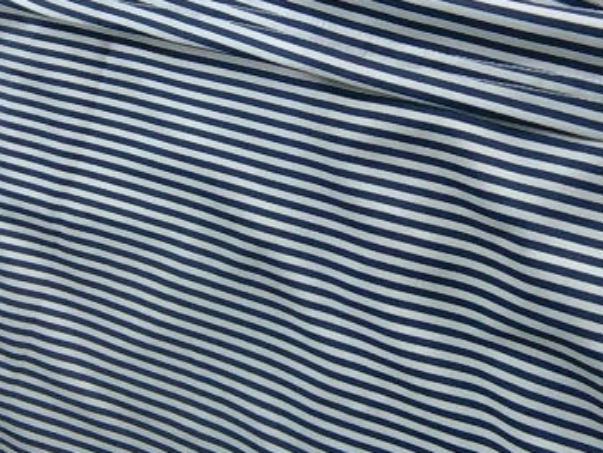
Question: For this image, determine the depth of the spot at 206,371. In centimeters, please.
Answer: 40.4 cm

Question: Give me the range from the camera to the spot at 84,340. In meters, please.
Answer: 0.435 m

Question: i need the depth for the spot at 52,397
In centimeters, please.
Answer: 44.5 cm

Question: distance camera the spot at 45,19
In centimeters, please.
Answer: 43.6 cm

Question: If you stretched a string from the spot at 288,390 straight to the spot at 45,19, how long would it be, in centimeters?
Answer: 23.8 cm

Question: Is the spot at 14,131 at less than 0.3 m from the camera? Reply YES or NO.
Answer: NO

